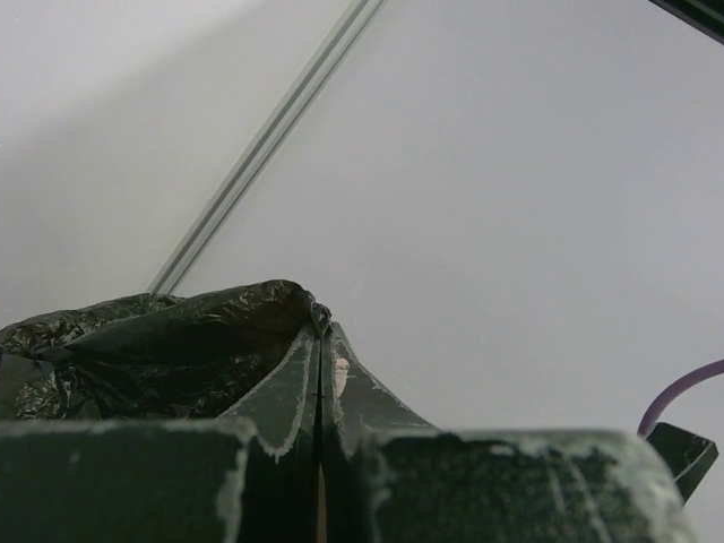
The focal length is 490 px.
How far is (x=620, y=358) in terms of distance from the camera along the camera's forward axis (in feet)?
1.99

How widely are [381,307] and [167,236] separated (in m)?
0.34

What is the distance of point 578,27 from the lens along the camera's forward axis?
60.7 cm

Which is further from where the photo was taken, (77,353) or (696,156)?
(696,156)

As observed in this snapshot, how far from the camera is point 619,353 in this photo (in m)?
0.61

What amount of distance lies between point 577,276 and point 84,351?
0.58m

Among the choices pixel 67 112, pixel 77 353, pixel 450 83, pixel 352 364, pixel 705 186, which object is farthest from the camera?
pixel 450 83

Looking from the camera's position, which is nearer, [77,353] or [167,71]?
[77,353]

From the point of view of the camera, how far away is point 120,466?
3.1 cm

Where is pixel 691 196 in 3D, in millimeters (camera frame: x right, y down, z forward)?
(373, -86, 578)

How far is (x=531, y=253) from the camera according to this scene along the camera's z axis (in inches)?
24.92

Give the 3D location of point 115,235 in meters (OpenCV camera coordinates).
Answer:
(-0.325, -0.047, 0.622)

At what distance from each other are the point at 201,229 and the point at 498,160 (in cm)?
44.6

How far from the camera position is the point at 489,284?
2.132 feet

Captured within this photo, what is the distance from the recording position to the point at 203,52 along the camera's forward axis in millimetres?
527

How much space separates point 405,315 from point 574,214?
24.8cm

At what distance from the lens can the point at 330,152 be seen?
70.7 centimetres

